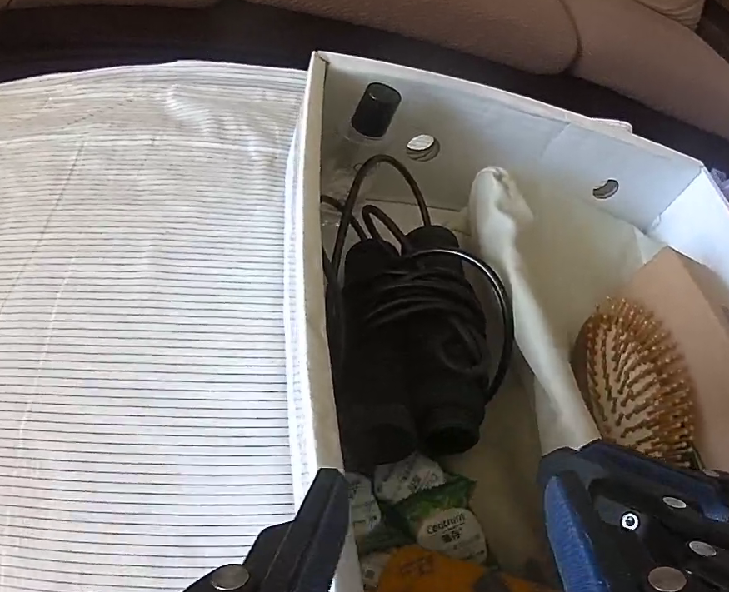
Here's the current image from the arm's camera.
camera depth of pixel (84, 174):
0.315 m
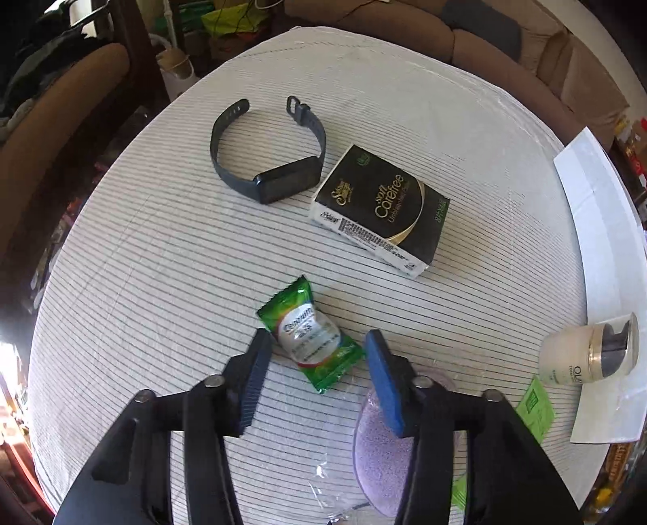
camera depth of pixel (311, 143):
0.174 m
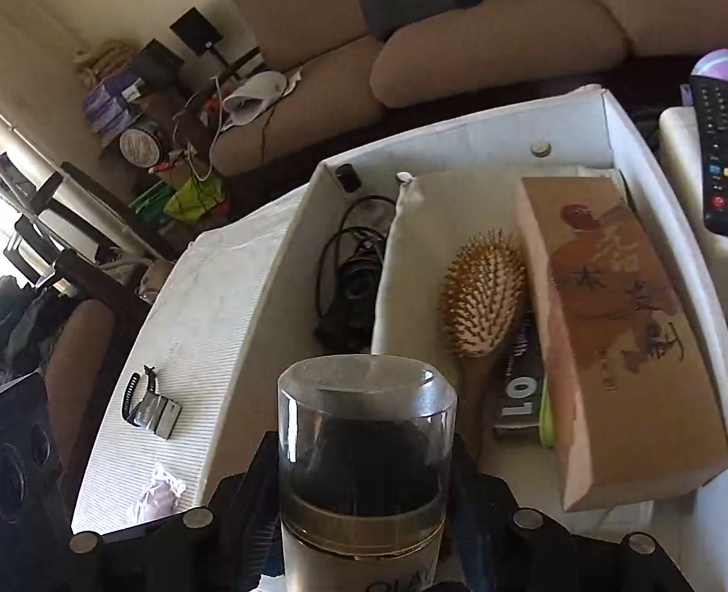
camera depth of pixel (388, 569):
0.079 m
